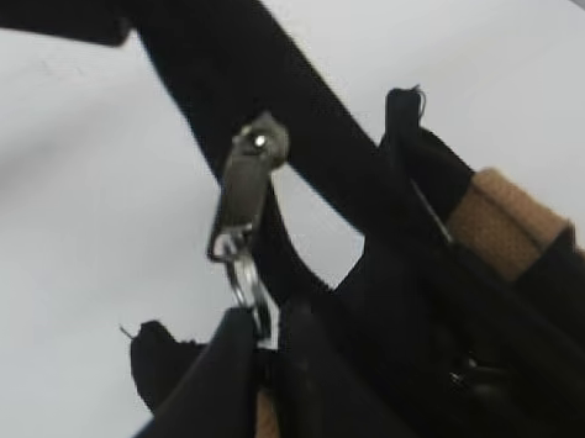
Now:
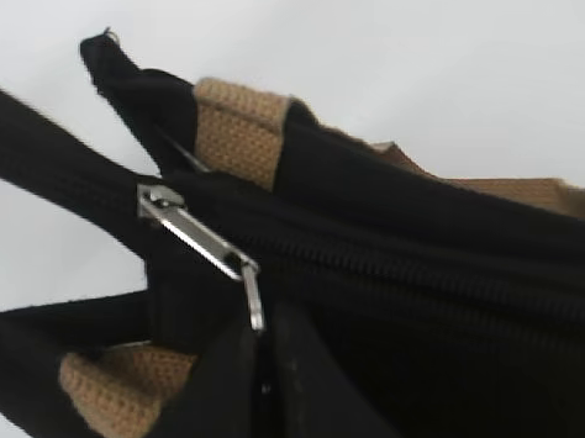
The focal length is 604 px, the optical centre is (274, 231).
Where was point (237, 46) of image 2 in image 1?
[361, 100]
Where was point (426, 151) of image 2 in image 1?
hidden
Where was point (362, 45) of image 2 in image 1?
[492, 135]
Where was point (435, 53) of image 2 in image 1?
[567, 165]
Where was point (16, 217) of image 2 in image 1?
[89, 209]
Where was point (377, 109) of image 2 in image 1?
hidden
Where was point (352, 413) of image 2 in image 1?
on the gripper
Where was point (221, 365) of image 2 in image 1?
on the gripper
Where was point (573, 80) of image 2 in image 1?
out of view
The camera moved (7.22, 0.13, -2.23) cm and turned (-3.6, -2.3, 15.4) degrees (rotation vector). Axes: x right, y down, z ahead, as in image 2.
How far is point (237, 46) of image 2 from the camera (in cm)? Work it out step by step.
In image 1: (361, 100)
Lens distortion: small
Corrected for the turn = (361, 100) rotated by (3.6, 2.3, -15.4) degrees = (343, 37)
Disparity in x = 343 - 237 = 106 px
Pixels from centre = 343 - 274 = 69 px
Depth = (focal length * move right - pixels from centre * move ahead) / disparity = (604 * 7.22 - 69 * (-2.23)) / 106 = (4360.88 - (-153.87)) / 106 = 4514.75 / 106 = 42.6 cm
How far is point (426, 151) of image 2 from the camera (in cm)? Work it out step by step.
In image 1: hidden, so can't triangulate
Depth ≈ 35.9 cm
